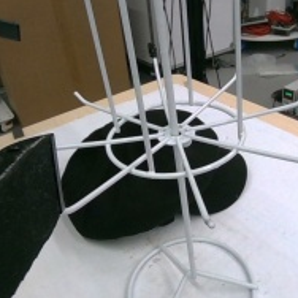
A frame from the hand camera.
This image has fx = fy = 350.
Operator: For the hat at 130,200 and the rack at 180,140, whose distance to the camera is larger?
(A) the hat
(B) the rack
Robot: A
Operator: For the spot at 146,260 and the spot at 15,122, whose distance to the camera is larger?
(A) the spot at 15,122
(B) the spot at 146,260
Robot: A
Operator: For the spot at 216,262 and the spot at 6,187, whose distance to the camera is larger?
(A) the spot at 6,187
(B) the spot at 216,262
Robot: B
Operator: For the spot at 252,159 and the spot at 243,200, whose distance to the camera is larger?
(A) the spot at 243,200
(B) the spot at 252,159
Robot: B
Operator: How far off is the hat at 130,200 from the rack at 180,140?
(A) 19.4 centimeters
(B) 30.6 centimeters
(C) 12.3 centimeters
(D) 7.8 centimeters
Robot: A
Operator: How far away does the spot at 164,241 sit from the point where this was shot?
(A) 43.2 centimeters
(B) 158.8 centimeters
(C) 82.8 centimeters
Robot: A
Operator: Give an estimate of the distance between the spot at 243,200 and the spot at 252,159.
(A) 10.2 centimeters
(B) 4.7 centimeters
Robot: A
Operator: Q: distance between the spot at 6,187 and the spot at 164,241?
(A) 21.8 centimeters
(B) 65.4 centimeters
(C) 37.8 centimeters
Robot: C
